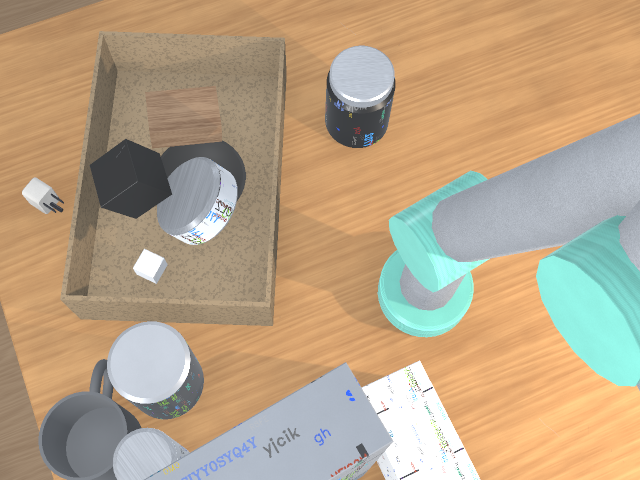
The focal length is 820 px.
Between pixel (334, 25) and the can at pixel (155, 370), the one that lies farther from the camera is pixel (334, 25).
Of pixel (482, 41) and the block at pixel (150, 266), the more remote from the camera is pixel (482, 41).
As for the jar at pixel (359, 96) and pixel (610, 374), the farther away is the jar at pixel (359, 96).
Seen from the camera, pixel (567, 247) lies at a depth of 391 mm.
